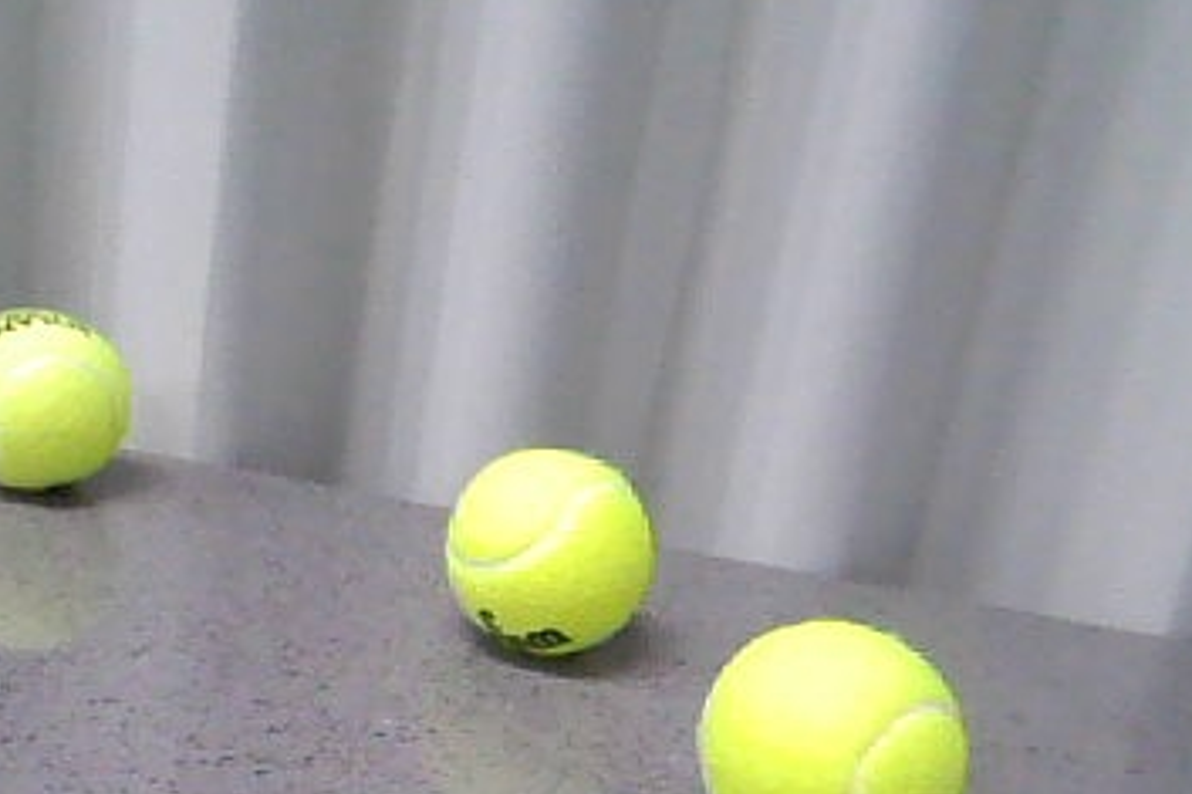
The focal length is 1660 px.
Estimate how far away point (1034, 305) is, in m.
0.65
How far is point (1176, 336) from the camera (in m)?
0.63
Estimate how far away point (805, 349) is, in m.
0.65
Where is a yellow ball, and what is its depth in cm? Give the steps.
Position in the image: (832, 728)
Edges: (700, 751), (967, 751)
Size in the image = 967 - 700 = 267 px
Actual size ≈ 6.5 cm
Distance = focal length × actual size / size in the image = 1660 × 6.5 / 267 = 40.4 cm
